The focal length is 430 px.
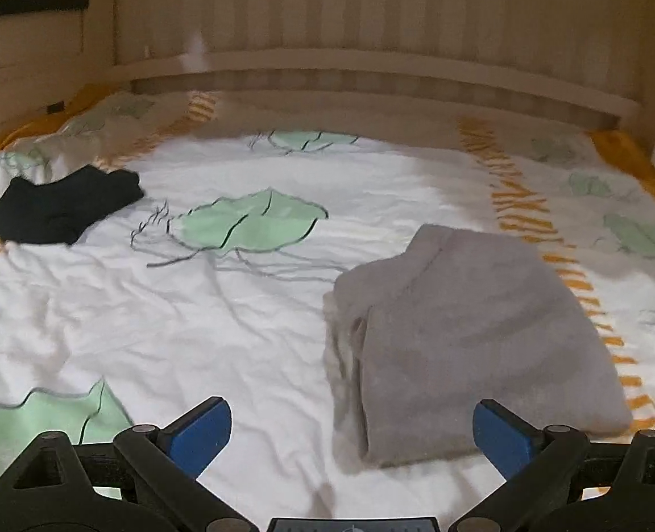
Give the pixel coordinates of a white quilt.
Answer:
(130, 315)

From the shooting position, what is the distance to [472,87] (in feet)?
3.827

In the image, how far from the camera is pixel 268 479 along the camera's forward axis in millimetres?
237

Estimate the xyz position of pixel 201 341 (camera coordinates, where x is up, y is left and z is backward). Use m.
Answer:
(-0.066, 0.114, -0.364)

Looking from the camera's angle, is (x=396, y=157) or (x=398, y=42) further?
(x=398, y=42)

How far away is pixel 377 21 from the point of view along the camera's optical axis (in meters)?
1.140

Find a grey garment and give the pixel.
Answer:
(465, 337)

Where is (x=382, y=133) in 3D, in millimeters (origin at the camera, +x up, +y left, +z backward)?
(338, -135, -1027)

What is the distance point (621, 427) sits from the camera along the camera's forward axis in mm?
247

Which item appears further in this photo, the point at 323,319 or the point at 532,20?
the point at 532,20

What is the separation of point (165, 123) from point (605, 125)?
135.7 centimetres

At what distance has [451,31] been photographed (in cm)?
110.7

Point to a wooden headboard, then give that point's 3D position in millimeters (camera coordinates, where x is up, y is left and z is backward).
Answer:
[386,42], at (696, -170, -1164)

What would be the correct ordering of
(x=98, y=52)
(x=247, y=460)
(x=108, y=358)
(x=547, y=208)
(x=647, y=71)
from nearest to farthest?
(x=247, y=460)
(x=108, y=358)
(x=547, y=208)
(x=647, y=71)
(x=98, y=52)

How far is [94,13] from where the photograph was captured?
1.119m

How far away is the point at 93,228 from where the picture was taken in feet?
1.915

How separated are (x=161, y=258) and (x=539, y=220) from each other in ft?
1.829

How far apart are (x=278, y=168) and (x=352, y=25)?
682mm

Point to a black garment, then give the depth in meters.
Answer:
(65, 204), 0.580 meters

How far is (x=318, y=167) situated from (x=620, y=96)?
104.0 cm

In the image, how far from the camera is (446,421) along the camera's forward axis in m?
0.266
